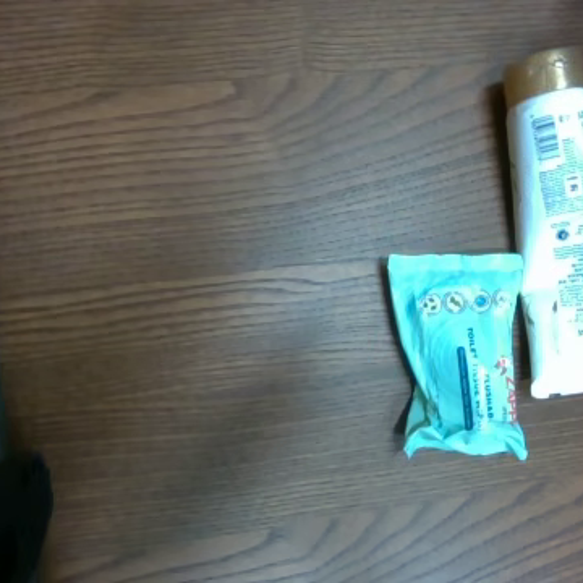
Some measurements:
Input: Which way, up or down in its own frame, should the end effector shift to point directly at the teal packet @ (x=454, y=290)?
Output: down
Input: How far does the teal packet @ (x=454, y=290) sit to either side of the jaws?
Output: right: 8.3 cm
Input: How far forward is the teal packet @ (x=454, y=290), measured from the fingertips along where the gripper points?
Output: roughly 22.1 cm
